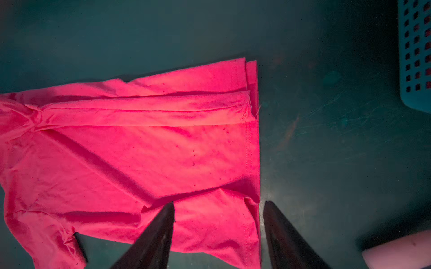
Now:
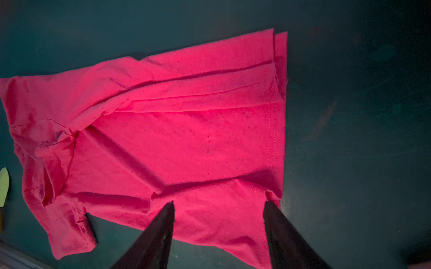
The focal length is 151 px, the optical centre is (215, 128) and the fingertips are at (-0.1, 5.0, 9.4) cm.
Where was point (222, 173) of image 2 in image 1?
[207, 183]
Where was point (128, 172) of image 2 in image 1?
[118, 188]
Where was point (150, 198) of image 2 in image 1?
[140, 212]
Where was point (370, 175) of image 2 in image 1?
[328, 178]
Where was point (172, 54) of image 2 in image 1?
[158, 77]
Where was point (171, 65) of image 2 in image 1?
[157, 87]
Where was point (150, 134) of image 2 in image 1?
[139, 151]
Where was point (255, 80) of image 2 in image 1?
[233, 103]
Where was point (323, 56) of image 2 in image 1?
[286, 80]
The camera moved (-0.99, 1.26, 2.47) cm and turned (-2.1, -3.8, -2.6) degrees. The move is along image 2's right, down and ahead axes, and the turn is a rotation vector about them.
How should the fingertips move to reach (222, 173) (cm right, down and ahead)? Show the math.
In image 1: (207, 183)
Lens distortion: small
Corrected for the turn = (207, 183) rotated by (2.1, 3.8, 2.6) degrees = (215, 177)
Parallax in x = 215 - 222 = -7 px, too small to triangulate
Depth: about 21.4 cm
Right of the camera: about 1.1 cm
Down from the camera: about 5.9 cm
Offset = (right, down, depth) - fingertips = (1.1, 5.9, 21.4) - (-0.1, 5.0, 9.4) = (1.2, 0.9, 12.0) cm
If I closed now, would that point be between the fingertips? no
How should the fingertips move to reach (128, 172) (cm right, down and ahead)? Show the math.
In image 1: (118, 188)
Lens distortion: small
Corrected for the turn = (118, 188) rotated by (2.1, 3.8, 2.6) degrees = (130, 176)
Parallax in y = 176 - 172 = 4 px, too small to triangulate
Depth: about 25.7 cm
Right of the camera: about -14.8 cm
Down from the camera: about 7.0 cm
Offset = (right, down, depth) - fingertips = (-14.8, 7.0, 25.7) - (-0.1, 5.0, 9.4) = (-14.7, 2.0, 16.3) cm
If I closed now, would that point be between the fingertips? no
